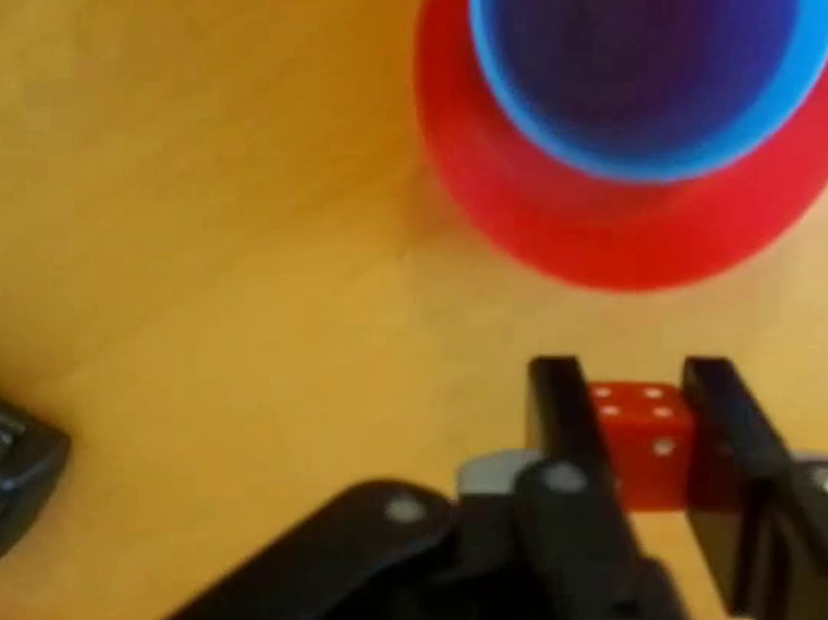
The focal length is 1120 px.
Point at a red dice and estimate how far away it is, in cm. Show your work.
Pixel: (642, 410)
Opposite edges: (642, 383), (642, 511)
Size in the image = 511 - 383 = 128 px
Real size ≈ 1.8 cm
Depth = focal length * real size / size in the image = 1120 * 1.8 / 128 = 15.8 cm
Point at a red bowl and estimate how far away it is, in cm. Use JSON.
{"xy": [616, 235], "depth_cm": 29.9}
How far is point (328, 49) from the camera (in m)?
0.333
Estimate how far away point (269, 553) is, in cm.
11.2
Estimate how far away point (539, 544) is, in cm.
11.3
